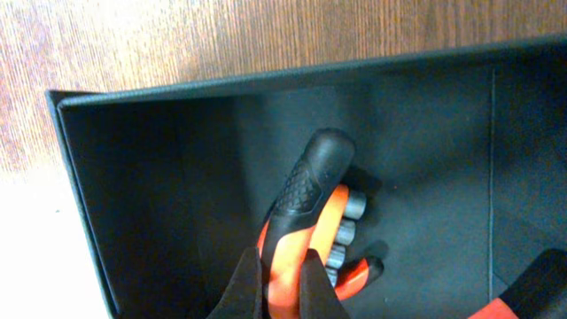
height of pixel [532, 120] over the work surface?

About 2.9 centimetres.

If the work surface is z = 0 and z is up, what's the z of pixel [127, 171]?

About 5.3 centimetres.

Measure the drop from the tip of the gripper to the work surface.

About 8.1 centimetres.

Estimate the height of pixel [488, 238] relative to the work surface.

About 0.0 centimetres.

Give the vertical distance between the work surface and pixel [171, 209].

About 2.4 centimetres.

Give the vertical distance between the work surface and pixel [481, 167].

About 0.0 centimetres.

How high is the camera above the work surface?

About 16.8 centimetres.

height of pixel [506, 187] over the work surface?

About 1.5 centimetres.

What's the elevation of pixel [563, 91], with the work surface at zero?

About 4.2 centimetres.

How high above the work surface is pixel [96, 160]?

About 6.9 centimetres.

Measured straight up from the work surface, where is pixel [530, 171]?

About 3.0 centimetres.

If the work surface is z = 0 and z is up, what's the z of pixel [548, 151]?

About 3.9 centimetres.

